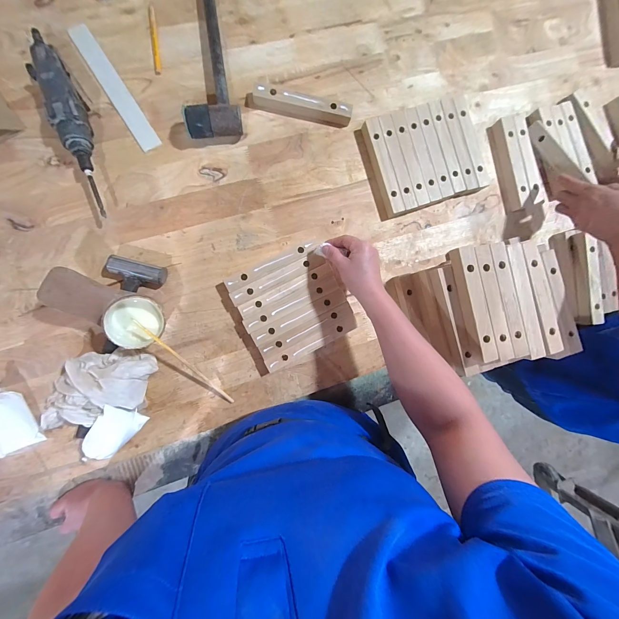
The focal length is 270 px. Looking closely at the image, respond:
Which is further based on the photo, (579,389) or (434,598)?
(579,389)

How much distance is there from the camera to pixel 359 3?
1.699 ft

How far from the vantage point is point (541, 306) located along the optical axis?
42.4 cm

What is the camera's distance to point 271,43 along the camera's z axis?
50.6 cm

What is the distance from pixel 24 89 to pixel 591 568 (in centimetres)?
87.2

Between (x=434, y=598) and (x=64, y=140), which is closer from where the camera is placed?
(x=434, y=598)

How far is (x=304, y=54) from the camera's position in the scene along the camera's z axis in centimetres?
50.9

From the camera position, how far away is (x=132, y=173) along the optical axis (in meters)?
0.476

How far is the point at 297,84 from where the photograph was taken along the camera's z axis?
0.511 metres

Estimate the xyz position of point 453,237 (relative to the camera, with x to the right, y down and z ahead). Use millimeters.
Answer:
(284, -141, 541)

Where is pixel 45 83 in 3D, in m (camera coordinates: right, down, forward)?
(-0.404, -0.346, 0.421)

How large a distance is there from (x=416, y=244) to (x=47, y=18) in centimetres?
74.6

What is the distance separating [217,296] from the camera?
0.492m

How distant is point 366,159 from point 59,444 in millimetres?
727

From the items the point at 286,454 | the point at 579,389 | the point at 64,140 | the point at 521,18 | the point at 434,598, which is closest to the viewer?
the point at 434,598

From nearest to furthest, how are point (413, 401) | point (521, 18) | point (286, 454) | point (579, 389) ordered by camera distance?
point (286, 454) < point (413, 401) < point (579, 389) < point (521, 18)

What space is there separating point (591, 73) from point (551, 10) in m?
0.152

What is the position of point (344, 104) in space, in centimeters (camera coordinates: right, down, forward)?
(6.4, -37.0, 49.5)

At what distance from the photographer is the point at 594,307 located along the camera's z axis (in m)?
0.518

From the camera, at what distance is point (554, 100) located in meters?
0.558

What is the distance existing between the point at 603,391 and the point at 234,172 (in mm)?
740

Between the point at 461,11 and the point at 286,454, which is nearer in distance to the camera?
the point at 286,454

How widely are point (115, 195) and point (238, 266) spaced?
0.774 ft
